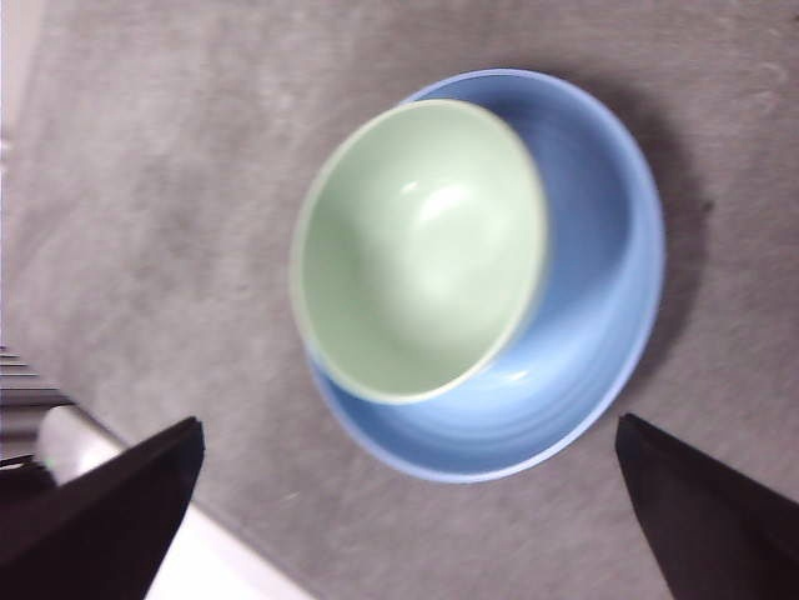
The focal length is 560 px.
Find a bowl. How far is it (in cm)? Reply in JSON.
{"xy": [418, 250], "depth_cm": 31.3}
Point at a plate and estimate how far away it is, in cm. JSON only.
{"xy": [599, 314], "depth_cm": 25.9}
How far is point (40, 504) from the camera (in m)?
0.09
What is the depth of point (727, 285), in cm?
23.2
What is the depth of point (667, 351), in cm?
24.2
